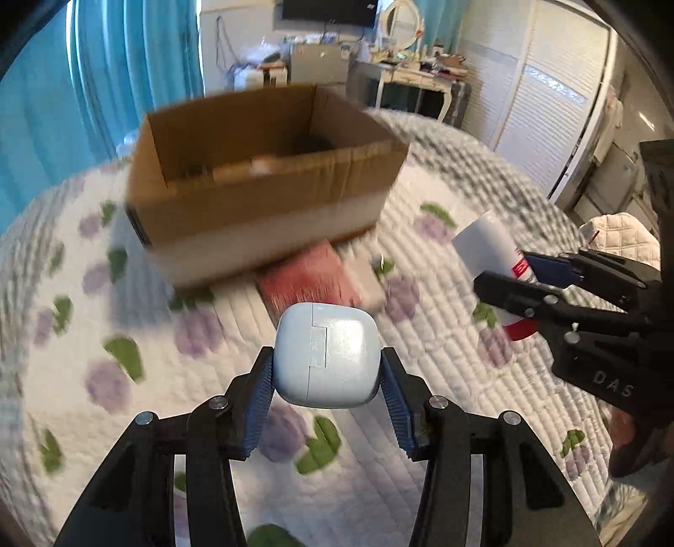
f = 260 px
Would the white charger go between two walls 7 centimetres apart?
Answer:
yes
Which of the cardboard box and the white charger is at the greater distance from the camera?
Answer:
the cardboard box
